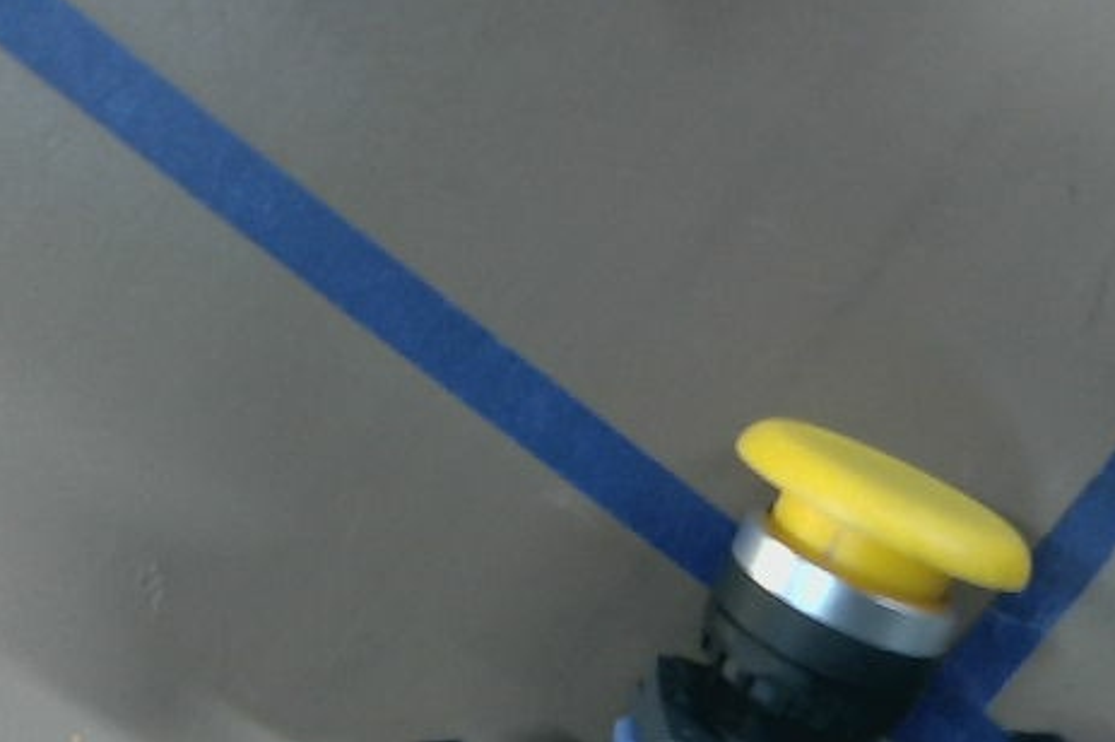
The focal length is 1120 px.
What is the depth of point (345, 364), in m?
0.155
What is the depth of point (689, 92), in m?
0.155
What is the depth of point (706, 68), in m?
0.154
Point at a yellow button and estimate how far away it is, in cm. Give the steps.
Location: (858, 511)
Endpoints: (740, 453), (1011, 589)
Apparent size = √((1011 − 740)² + (589 − 453)²) = 303 px
True size ≈ 3.6 cm
Depth = focal length × true size ÷ apparent size = 1120 × 3.6 ÷ 303 = 13.3 cm
